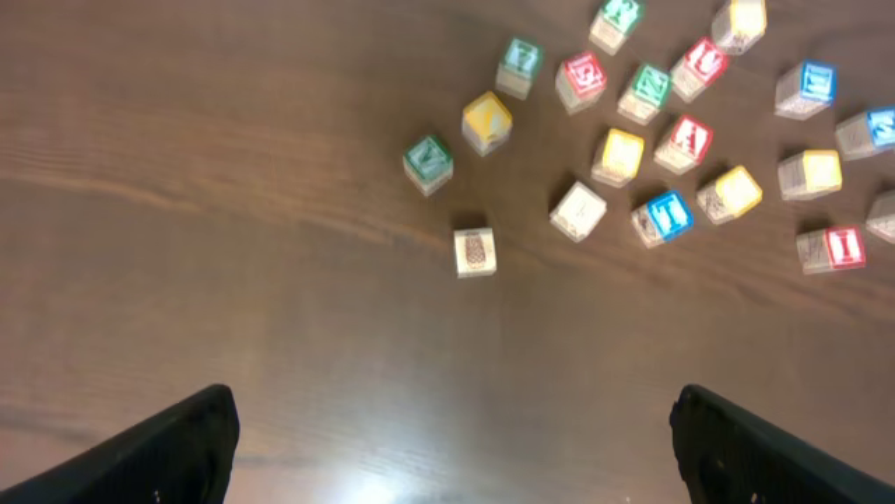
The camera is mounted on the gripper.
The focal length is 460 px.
(1) Does a leftward nudge carry the yellow-topped cube near x=617, y=165 away from the centre or toward the centre of the image?
[A] away from the centre
[B] toward the centre
Solution: B
(2) If a card slides sideways across the lens and the yellow block near x=485, y=114 is still visible after the yellow cube near x=729, y=196 is hidden, which side did the card come from, right or left?
[A] right
[B] left
Solution: A
(3) Reading the image from its top edge downward, does the yellow cube near x=729, y=196 come before the yellow block near x=485, y=114?
[A] no
[B] yes
Solution: A
(4) If you sort the yellow block near x=485, y=114 and the yellow cube near x=729, y=196 by x ascending, which is at index 0, the yellow cube near x=729, y=196 or the yellow block near x=485, y=114?
[A] the yellow block
[B] the yellow cube
Solution: A
(5) If the photo is revealed on screen with a downward wipe, which of the yellow block near x=485, y=114 or the yellow cube near x=729, y=196 shows up first?
[A] the yellow block
[B] the yellow cube
Solution: A
